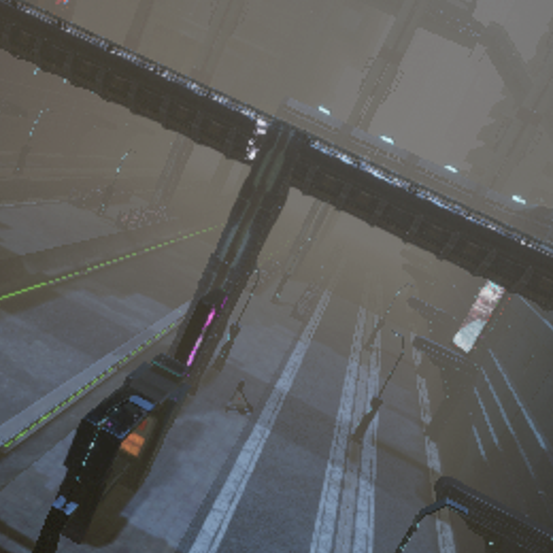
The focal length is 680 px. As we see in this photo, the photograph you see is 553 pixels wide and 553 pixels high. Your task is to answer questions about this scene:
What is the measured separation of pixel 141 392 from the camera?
19018 millimetres

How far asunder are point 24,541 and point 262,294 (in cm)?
3566

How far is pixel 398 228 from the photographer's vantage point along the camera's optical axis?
24.2 meters

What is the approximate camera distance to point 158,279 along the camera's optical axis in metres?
47.0

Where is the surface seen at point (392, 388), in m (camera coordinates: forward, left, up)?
(44.03, -7.24, -7.25)

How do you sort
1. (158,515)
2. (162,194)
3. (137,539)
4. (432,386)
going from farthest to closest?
1. (162,194)
2. (432,386)
3. (158,515)
4. (137,539)

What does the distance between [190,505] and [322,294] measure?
40.5 metres

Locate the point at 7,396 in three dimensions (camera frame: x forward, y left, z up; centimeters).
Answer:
(2462, 1015, -454)

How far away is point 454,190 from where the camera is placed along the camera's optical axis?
57139 millimetres

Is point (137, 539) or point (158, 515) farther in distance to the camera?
point (158, 515)

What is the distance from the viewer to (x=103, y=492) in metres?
17.4

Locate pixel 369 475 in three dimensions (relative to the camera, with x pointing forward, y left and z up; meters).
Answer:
(30.07, -3.96, -8.83)

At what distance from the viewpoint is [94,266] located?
42.6 metres

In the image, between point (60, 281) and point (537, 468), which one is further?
point (60, 281)

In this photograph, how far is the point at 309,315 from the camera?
5194cm

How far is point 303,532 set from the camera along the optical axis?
23234mm

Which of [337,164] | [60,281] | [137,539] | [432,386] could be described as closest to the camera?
[137,539]

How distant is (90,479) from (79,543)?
245 centimetres

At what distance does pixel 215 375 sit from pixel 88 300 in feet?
31.2

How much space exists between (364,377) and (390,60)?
35.9m

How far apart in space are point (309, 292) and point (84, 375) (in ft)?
96.8

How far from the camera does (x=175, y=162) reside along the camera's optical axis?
60943 mm

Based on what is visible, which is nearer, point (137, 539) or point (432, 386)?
point (137, 539)
